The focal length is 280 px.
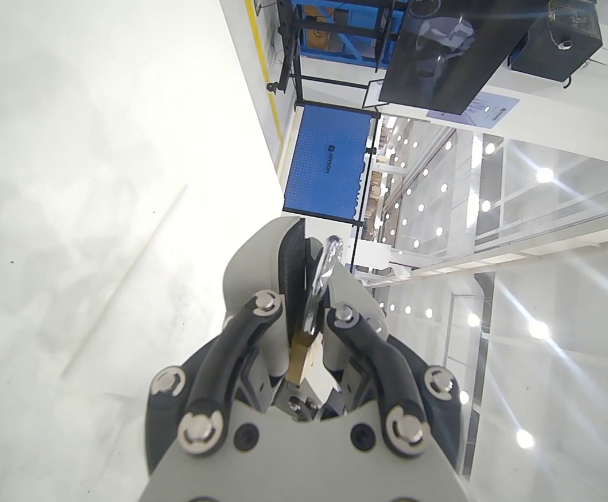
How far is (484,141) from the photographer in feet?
17.589

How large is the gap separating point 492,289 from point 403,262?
1.886 meters

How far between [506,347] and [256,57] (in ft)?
19.882

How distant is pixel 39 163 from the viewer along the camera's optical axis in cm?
14.1

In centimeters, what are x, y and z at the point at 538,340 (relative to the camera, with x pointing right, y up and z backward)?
(398.9, -153.3, -439.6)

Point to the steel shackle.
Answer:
(329, 251)

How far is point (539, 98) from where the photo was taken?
2.569 m

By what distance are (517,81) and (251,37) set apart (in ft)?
8.602

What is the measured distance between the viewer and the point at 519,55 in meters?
2.279

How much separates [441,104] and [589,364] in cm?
431.6

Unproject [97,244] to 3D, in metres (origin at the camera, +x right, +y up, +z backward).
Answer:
(-0.147, 0.005, -0.194)

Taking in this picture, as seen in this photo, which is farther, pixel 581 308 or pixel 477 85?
pixel 581 308

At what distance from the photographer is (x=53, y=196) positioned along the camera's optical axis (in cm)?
15.4

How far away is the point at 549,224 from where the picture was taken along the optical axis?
4478mm

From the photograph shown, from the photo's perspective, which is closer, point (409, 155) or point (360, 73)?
point (360, 73)

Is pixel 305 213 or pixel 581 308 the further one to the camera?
pixel 581 308

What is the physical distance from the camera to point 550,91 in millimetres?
2512

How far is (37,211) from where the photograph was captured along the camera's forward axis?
0.482ft
